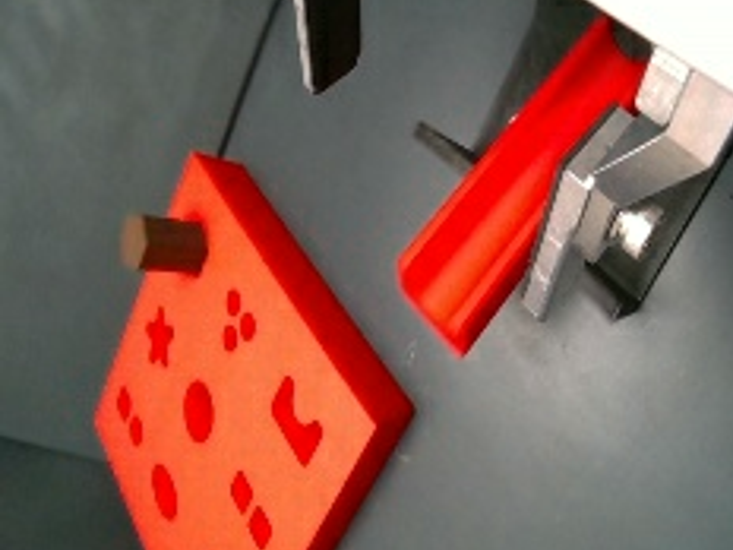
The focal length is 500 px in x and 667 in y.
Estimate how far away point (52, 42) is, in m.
0.391
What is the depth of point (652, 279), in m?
0.259
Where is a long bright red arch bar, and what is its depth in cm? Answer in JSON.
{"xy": [469, 260], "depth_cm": 22.1}
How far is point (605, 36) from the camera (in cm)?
25.6
